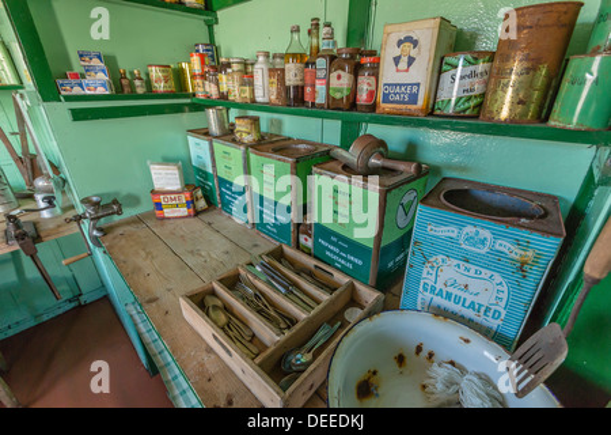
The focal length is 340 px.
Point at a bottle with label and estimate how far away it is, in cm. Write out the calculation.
Position in the image: (311, 65)
Edges: (308, 106), (315, 18)
Span in the image = sqrt((315 - 308)**2 + (106 - 18)**2) = 88 px
Real span ~ 22.3 cm
Depth = focal length * real span / span in the image = 340 * 22.3 / 88 = 86.2 cm
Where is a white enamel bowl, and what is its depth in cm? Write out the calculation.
Position in the image: (409, 356)
Edges: (333, 359), (547, 389)
Span in the image = sqrt((547 - 333)**2 + (389 - 359)**2) = 216 px
Real span ~ 40.4 cm
Depth = focal length * real span / span in the image = 340 * 40.4 / 216 = 63.6 cm
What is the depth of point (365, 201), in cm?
72.0
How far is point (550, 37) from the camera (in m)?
0.523
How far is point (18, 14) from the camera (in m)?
0.929
